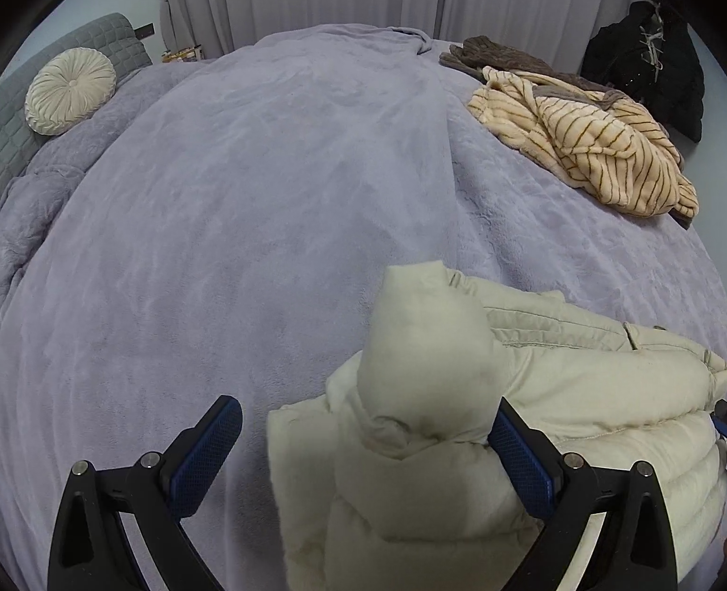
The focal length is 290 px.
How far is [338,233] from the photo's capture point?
0.221 m

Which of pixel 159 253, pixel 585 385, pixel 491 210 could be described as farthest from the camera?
pixel 491 210

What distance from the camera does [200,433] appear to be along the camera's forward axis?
75 millimetres

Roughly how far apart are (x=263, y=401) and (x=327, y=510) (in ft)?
0.264

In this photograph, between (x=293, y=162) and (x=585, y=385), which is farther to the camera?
(x=293, y=162)

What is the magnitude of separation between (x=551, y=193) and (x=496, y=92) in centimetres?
22.7

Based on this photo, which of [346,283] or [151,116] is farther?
[151,116]

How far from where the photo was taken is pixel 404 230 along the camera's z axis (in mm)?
223

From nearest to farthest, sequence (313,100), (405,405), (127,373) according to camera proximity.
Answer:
(405,405) → (127,373) → (313,100)

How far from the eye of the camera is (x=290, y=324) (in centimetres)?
18.6

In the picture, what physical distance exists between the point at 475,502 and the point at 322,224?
208 millimetres

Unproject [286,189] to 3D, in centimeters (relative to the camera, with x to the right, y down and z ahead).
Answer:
(-6.8, -9.6, 24.2)

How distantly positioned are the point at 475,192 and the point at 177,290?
285 mm

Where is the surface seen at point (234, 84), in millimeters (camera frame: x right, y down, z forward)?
(-238, -401, 400)

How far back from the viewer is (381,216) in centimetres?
22.9

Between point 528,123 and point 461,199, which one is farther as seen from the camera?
point 528,123

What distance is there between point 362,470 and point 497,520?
60 mm

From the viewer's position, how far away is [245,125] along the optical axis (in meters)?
0.301

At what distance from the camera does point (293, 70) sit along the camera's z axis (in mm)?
409

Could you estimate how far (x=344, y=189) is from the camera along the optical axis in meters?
0.244

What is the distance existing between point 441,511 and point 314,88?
488 millimetres

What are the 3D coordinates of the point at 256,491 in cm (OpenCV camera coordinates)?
(-6.4, 11.5, 13.4)

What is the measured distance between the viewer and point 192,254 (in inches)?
8.15
